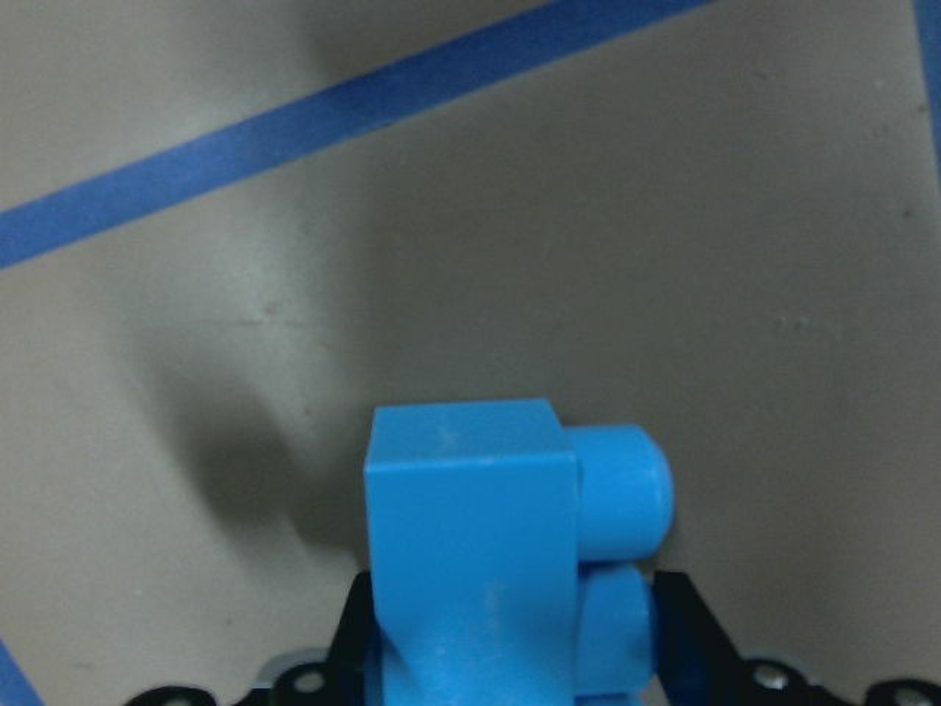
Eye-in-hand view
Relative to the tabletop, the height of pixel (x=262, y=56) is 0 cm.
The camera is 14 cm above the tabletop.
